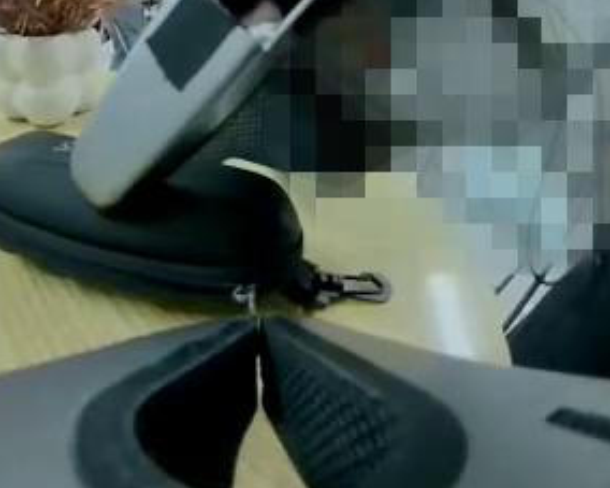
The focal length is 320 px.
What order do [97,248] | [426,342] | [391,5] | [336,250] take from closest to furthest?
[391,5] → [97,248] → [426,342] → [336,250]

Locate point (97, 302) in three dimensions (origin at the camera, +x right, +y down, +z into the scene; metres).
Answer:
(-0.089, 0.030, 0.128)

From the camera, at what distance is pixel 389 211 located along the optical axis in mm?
234

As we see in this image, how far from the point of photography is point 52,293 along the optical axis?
123 millimetres

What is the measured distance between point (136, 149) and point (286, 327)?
2.95 inches

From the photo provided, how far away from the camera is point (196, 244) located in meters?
0.110

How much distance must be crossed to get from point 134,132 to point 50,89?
0.199m

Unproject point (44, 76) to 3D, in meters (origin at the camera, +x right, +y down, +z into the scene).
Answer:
(-0.209, -0.124, 0.183)

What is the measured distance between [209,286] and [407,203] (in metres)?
0.180

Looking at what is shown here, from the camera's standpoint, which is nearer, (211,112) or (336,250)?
(211,112)

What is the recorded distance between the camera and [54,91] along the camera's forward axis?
19.7cm

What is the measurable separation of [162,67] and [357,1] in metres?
0.067

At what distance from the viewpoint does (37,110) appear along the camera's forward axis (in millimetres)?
198

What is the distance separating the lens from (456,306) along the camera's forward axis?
0.586 ft

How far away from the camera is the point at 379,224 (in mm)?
219

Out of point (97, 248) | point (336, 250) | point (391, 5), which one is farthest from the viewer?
point (336, 250)

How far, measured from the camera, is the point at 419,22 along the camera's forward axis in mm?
85

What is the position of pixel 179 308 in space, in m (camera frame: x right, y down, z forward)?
(-0.053, 0.030, 0.137)

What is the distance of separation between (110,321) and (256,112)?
0.343 feet

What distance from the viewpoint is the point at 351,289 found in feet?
0.549

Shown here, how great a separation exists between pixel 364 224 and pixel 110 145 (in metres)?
0.161

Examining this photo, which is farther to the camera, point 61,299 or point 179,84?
point 61,299
